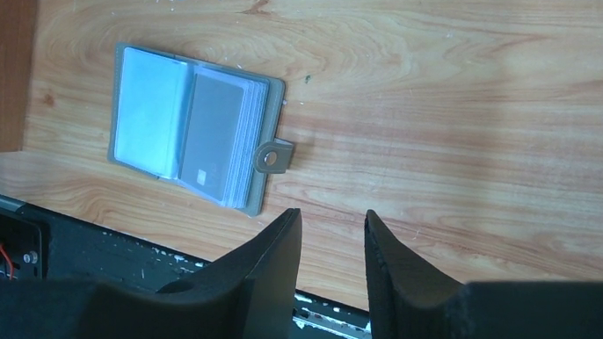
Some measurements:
How wide is the small grey bifold card holder where the fingers would close on it, in inches?
3.8 inches
distance from camera to the small grey bifold card holder, in inches?
11.3 inches
